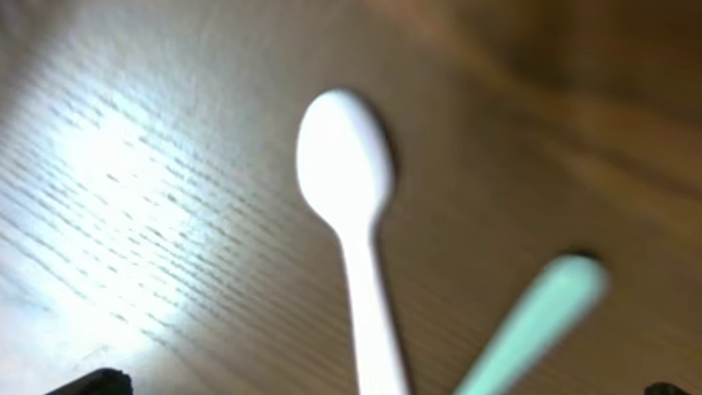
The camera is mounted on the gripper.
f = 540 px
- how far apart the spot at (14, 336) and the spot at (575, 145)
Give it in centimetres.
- 25.3 cm.
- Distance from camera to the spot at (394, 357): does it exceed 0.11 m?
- Yes.
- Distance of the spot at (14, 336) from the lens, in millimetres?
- 243 mm.
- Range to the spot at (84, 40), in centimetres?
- 19.8 cm.
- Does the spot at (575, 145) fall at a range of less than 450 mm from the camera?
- Yes.
